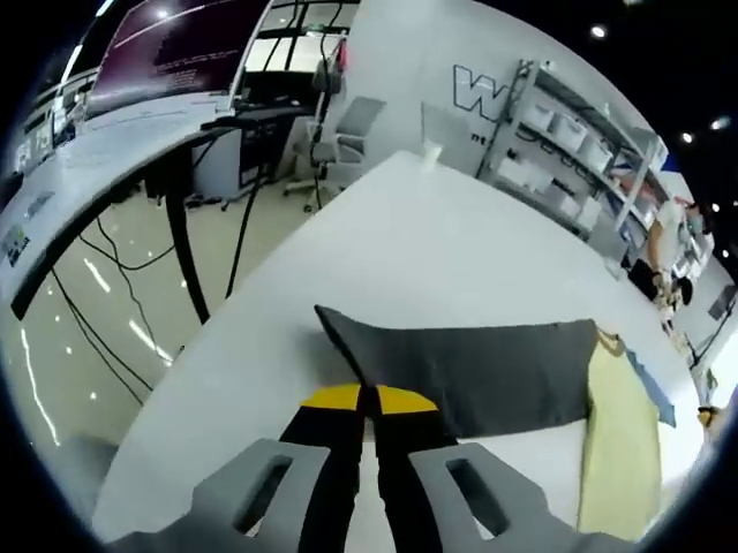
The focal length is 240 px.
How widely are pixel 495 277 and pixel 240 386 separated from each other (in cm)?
33.4

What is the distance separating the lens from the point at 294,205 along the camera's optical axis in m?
1.938

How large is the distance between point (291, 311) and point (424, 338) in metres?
0.119

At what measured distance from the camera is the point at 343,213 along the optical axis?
346 millimetres

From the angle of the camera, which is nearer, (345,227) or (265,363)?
(265,363)

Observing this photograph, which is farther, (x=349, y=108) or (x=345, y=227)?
(x=349, y=108)

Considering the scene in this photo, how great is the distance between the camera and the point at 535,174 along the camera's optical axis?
5.853 feet

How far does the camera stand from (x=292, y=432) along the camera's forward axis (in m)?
0.064

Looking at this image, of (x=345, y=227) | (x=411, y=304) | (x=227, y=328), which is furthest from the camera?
(x=345, y=227)

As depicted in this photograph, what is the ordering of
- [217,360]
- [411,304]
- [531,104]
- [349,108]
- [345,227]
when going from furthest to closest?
[349,108] > [531,104] > [345,227] > [411,304] > [217,360]

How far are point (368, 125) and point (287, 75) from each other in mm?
1295

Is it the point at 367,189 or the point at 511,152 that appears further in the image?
the point at 511,152

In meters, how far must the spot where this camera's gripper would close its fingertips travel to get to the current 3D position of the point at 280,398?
0.070

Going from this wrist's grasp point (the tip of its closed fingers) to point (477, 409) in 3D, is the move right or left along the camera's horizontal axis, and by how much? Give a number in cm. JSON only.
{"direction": "right", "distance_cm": 8.7}

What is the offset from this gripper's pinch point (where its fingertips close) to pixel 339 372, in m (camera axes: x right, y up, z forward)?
(-0.023, -0.020, 0.044)

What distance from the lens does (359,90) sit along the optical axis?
191.8 centimetres

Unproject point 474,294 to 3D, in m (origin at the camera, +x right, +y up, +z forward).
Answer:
(0.122, -0.022, 0.281)

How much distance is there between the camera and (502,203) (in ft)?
2.293

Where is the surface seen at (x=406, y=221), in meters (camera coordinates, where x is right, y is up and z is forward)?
(0.051, 0.085, 0.378)

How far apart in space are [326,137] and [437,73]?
1325mm

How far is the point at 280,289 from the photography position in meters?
0.212

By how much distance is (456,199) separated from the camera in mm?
549

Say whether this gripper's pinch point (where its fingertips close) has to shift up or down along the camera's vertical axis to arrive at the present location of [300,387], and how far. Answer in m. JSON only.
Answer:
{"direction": "down", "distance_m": 0.026}

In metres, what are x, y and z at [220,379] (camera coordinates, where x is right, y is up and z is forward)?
(-0.106, -0.072, 0.135)

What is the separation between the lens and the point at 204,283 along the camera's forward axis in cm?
111.7

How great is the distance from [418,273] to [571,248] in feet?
2.404

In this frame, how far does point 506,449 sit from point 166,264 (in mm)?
1755
